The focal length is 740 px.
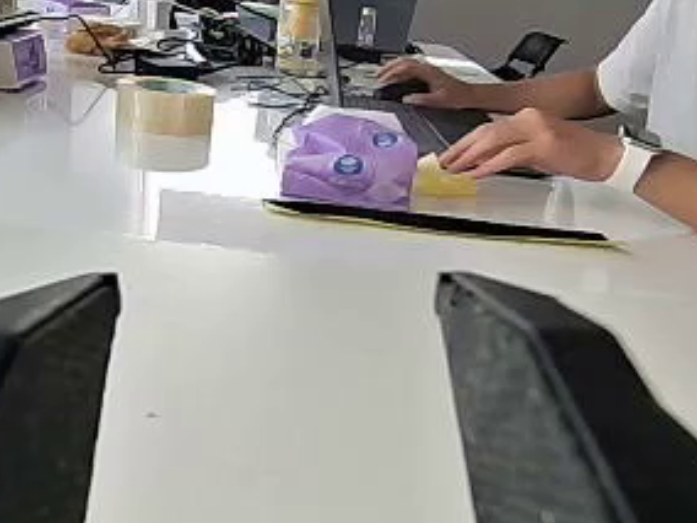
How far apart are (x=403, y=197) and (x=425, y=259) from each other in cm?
10.6

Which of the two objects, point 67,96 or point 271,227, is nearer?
point 271,227

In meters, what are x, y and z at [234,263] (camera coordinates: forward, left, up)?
(0.499, 0.078, -0.002)

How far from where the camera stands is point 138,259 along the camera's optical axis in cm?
48.2

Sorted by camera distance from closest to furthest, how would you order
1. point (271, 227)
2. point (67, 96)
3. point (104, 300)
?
1. point (104, 300)
2. point (271, 227)
3. point (67, 96)

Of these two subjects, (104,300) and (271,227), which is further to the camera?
(271,227)

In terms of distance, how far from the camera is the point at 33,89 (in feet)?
2.972

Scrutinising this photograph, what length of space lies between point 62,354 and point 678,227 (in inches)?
29.03

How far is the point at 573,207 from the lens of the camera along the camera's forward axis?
2.411 feet

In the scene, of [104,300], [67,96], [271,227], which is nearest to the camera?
[104,300]

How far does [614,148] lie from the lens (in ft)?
2.368

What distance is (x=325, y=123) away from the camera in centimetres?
64.8

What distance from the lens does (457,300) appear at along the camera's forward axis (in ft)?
0.320

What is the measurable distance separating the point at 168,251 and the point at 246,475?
0.232 m

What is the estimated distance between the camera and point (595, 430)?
64mm

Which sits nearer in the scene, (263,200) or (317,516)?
(317,516)

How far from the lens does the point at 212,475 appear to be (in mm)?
303

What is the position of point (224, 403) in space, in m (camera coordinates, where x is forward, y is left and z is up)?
(0.349, 0.059, -0.067)

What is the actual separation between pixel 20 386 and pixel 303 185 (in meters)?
0.572

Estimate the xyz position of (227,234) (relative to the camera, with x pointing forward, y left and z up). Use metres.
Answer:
(0.547, 0.091, 0.020)

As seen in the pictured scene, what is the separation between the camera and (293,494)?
29.9 centimetres

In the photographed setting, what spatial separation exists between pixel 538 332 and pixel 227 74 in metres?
1.148

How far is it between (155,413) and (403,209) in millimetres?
359
